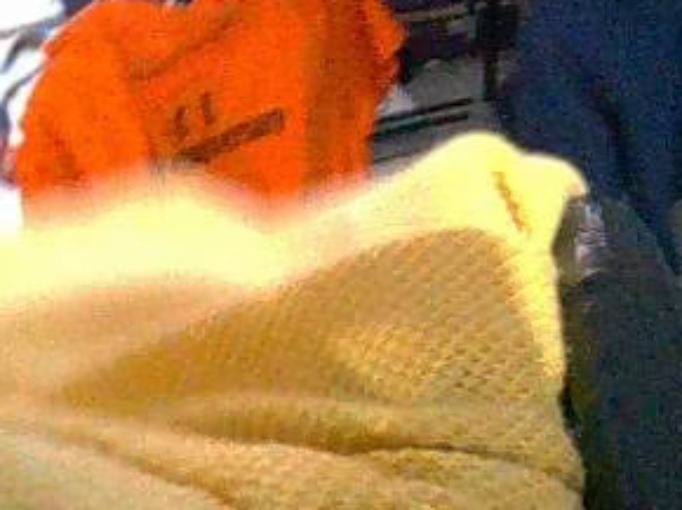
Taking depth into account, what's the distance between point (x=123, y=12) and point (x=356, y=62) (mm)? 253 mm
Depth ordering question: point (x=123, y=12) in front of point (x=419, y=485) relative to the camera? No
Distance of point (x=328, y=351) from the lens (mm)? 69 mm
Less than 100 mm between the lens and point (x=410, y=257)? Yes
